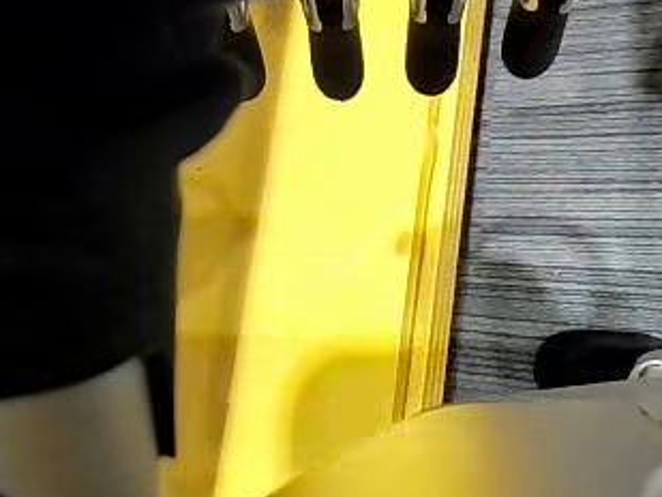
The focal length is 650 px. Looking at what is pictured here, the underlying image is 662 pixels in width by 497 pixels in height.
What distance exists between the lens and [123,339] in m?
0.06

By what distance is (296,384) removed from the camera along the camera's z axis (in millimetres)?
452

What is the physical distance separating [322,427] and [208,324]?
4.69 inches

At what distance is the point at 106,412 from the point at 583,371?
0.55m

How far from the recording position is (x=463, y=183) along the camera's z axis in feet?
1.54

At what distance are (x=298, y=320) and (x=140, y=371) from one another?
1.287ft

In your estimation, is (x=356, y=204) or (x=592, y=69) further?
(x=592, y=69)

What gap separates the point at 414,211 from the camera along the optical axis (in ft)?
1.41

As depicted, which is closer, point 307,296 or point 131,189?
point 131,189

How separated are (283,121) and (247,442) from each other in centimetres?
23.2

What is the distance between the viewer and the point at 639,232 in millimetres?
533

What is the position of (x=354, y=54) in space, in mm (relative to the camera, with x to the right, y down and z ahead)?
(6, -48, 155)

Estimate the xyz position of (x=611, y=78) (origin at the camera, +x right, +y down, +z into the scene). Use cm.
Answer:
(25.8, -15.6, 55.6)

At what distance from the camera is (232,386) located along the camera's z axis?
1.565ft

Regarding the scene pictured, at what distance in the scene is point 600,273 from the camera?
0.55 metres

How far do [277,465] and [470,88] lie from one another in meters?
0.30

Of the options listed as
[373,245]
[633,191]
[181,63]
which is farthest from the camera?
[633,191]

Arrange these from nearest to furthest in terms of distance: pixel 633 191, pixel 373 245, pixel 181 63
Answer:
1. pixel 181 63
2. pixel 373 245
3. pixel 633 191

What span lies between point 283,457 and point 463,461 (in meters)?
0.38

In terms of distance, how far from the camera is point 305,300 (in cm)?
45.6

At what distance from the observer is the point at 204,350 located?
19.41 inches

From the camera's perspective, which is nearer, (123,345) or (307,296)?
(123,345)

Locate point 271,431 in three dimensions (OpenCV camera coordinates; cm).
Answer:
(-4.0, 12.5, 45.6)
